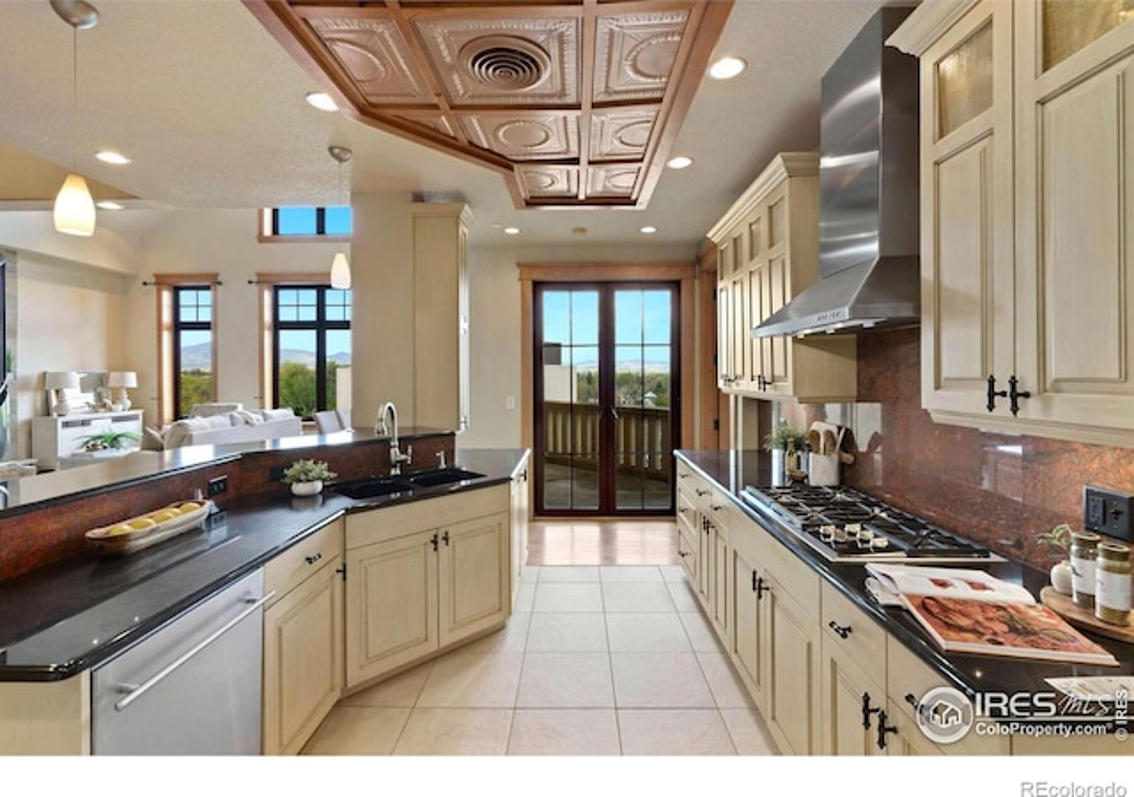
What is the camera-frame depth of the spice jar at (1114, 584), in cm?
118.2
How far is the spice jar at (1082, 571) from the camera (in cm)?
127.6
